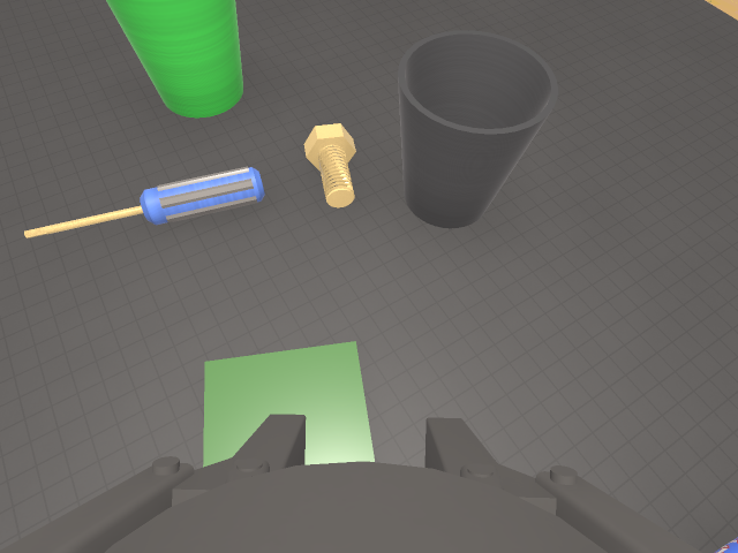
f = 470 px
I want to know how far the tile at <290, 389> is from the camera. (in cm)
20.8 centimeters
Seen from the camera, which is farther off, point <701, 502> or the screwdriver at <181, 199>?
the screwdriver at <181, 199>
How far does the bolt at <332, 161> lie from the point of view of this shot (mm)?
256 millimeters
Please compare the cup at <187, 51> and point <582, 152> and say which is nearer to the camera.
the cup at <187, 51>
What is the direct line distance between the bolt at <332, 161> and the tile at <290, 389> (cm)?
12.4 centimeters
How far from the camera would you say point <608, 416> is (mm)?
210 millimeters
